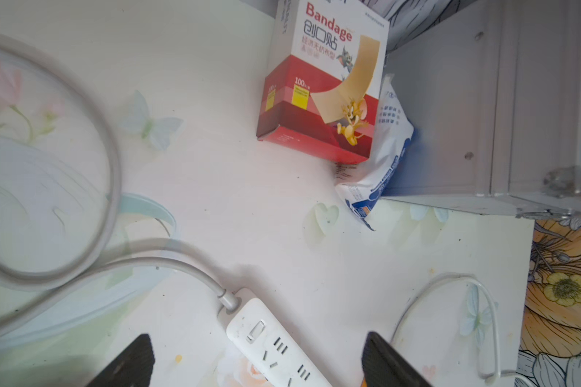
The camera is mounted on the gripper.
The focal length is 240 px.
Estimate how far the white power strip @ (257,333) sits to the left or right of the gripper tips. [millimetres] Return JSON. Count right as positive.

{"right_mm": -3}

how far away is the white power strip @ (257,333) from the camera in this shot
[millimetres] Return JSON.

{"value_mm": 219}

